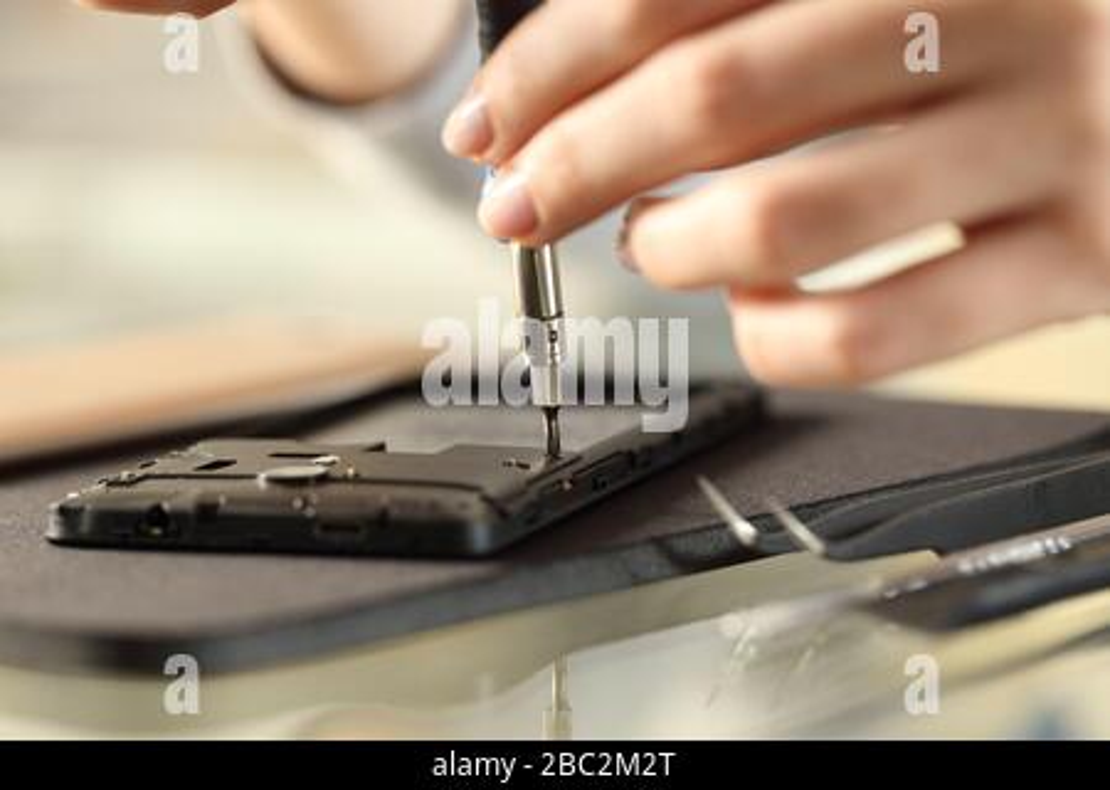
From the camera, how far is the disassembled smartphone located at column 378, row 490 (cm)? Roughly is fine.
44 cm.
